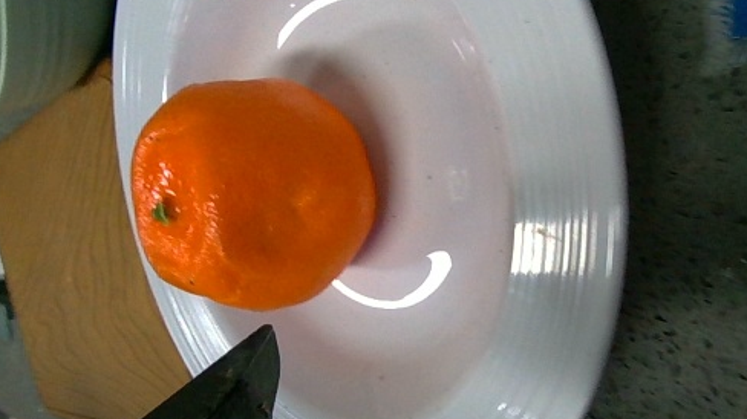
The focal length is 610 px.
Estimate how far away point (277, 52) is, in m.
0.215
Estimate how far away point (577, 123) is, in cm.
12.1
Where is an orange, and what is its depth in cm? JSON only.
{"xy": [256, 196], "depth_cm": 16.1}
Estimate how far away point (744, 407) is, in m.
0.144
